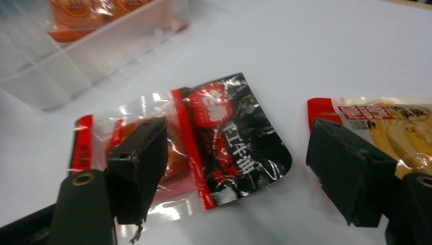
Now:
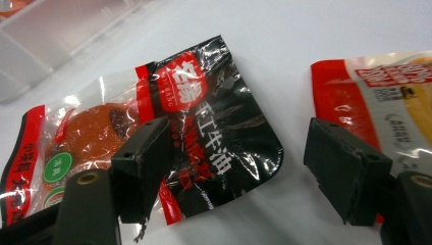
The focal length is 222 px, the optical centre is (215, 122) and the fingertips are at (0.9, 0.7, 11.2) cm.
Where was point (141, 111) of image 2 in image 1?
[180, 126]
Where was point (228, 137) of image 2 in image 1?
[251, 148]
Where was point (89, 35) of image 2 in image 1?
[124, 59]
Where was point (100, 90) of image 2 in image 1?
[141, 106]
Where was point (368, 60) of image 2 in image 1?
[347, 100]
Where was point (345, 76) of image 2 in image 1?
[332, 110]
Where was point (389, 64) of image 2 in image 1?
[361, 105]
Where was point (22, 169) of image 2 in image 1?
[82, 165]
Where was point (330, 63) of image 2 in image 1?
[321, 100]
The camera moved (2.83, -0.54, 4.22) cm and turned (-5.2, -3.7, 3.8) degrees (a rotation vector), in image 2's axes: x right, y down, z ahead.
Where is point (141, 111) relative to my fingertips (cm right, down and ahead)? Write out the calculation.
Same point in image 1: (180, 126)
Lens distortion: small
With the camera's turn undone = (180, 126) rotated by (5.2, 3.7, -3.8) degrees = (194, 108)
Shift in x = 194 − 141 = 53 px
Pixels from centre = 194 − 215 = -21 px
Depth = (focal length × move right − pixels from centre × move ahead) / shift = (222 × 2.83 − (-21) × 4.22) / 53 = (628.26 − (-88.62)) / 53 = 716.88 / 53 = 13.5 cm
Right of the camera = (x − centre x) × depth / focal length = (141 − 215) × 13.5 / 222 = -4.5 cm
Down from the camera = (y − centre y) × depth / focal length = (111 − 122) × 13.5 / 222 = -0.7 cm
Offset = (right, down, depth) − fingertips = (-4.5, -0.7, 13.5) − (0.9, 0.7, 11.2) = (-5.4, -1.4, 2.3) cm
Would closing now pinch that exact spot? no
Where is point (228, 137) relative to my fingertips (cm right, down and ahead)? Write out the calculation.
Same point in image 1: (251, 148)
Lens distortion: small
With the camera's turn undone = (251, 148) rotated by (5.2, 3.7, -3.8) degrees = (267, 125)
Shift in x = 267 − 228 = 39 px
Pixels from centre = 267 − 215 = 52 px
Depth = (focal length × move right − pixels from centre × move ahead) / shift = (222 × 2.83 − 52 × 4.22) / 39 = (628.26 − 219.44) / 39 = 408.82 / 39 = 10.5 cm
Right of the camera = (x − centre x) × depth / focal length = (228 − 215) × 10.5 / 222 = 0.6 cm
Down from the camera = (y − centre y) × depth / focal length = (137 − 122) × 10.5 / 222 = 0.7 cm
Offset = (right, down, depth) − fingertips = (0.6, 0.7, 10.5) − (0.9, 0.7, 11.2) = (-0.3, 0.0, -0.7) cm
Would closing now pinch that exact spot? yes
